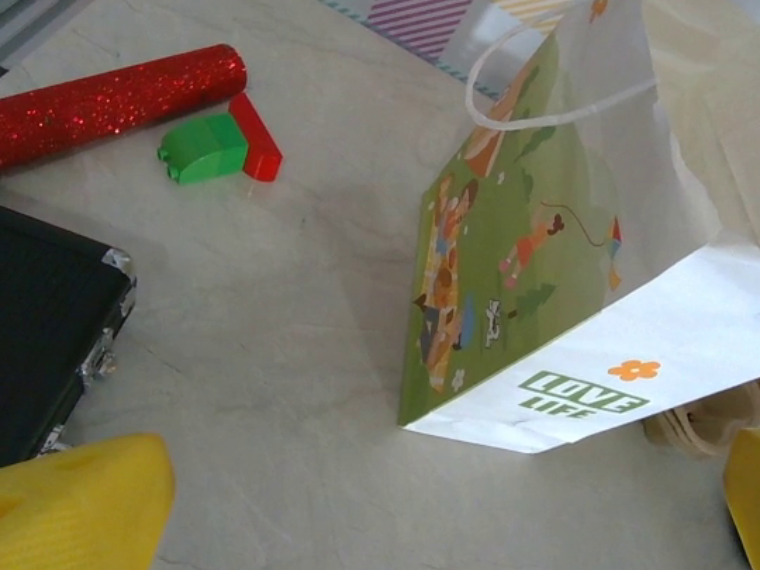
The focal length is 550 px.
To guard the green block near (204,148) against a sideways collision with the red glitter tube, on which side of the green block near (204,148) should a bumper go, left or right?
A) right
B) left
B) left
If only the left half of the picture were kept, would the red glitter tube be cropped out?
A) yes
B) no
B) no
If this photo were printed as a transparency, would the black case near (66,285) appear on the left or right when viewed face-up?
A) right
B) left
B) left
